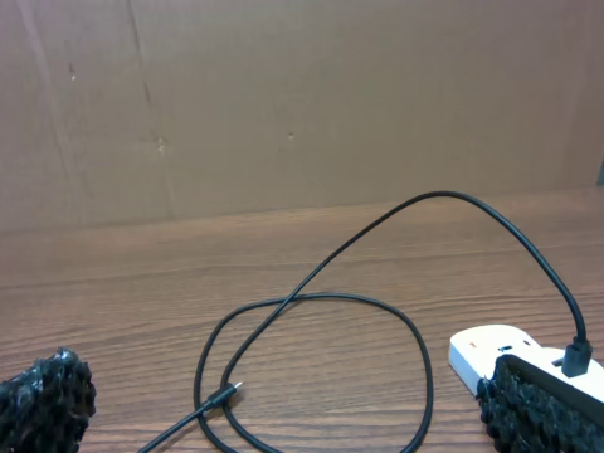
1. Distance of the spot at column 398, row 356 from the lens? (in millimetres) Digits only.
344
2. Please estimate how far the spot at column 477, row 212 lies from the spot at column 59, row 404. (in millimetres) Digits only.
579
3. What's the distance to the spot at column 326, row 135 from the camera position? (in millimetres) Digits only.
594
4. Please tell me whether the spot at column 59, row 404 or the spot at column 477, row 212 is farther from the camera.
spot at column 477, row 212
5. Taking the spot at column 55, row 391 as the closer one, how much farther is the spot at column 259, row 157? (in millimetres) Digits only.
525
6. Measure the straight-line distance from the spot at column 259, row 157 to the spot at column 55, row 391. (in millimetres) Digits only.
543
